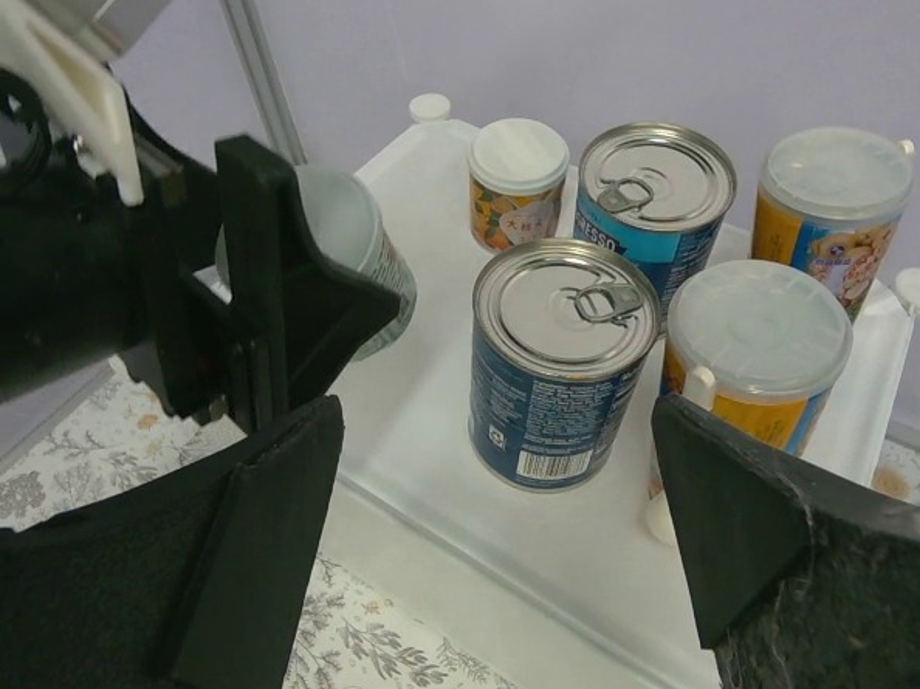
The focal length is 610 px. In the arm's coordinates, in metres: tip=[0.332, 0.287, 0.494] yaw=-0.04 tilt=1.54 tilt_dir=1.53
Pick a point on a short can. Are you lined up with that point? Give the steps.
Short can: pixel (834, 188)
Spot straight below the gripper: (504, 609)
Offset right in the picture ≈ 0.151 m
Offset up in the picture ≈ 0.142 m
Picture right, in the arm's axes = (cos(yaw), sin(yaw)) = (cos(-0.04), sin(-0.04)) = (0.999, -0.040)
Picture up, in the arm's axes = (-sin(yaw), cos(yaw)) = (0.040, 0.999)
Move = offset right × picture right + offset up × picture up = 0.151 × (0.999, -0.040) + 0.142 × (0.040, 0.999) = (0.157, 0.136) m
Target = tip + move = (0.332, 0.287) + (0.157, 0.136) = (0.489, 0.423) m
Length of the move = √(0.157² + 0.136²) = 0.208 m
Lined up (within 0.02 m)? 0.208 ≥ 0.02, so no
